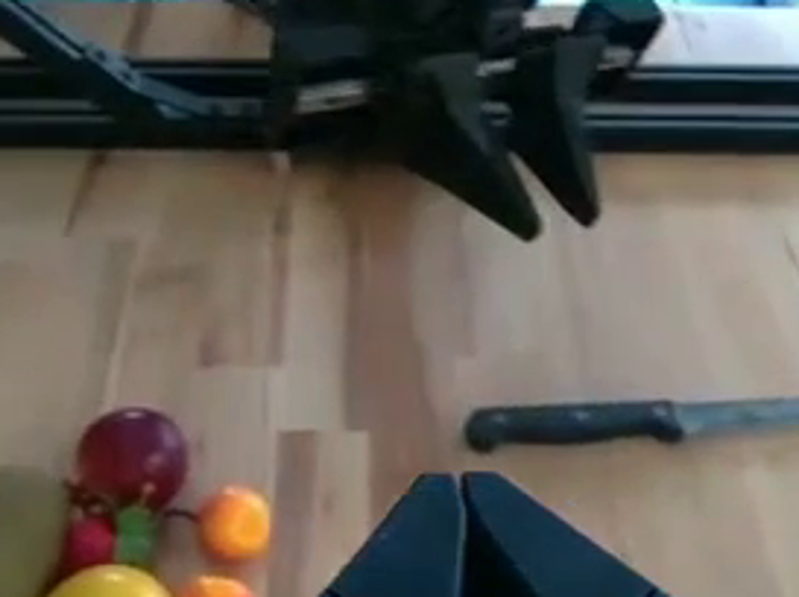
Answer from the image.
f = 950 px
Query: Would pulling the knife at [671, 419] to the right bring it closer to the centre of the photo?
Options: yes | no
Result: no
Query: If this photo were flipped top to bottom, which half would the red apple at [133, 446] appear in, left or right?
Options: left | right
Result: left
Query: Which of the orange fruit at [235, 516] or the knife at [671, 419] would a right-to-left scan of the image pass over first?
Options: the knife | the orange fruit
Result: the knife
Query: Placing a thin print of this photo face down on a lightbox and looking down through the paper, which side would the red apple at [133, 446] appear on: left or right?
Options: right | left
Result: right
